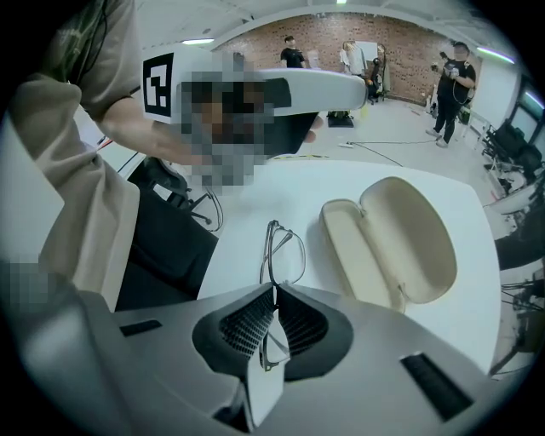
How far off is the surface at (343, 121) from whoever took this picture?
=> Around 65.9 in.
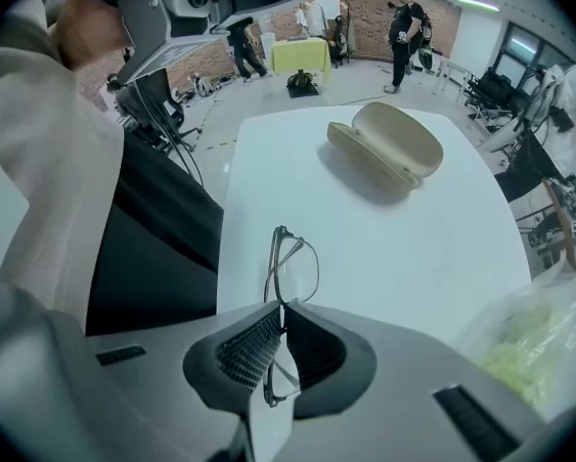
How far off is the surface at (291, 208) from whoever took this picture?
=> Around 8.6 in.
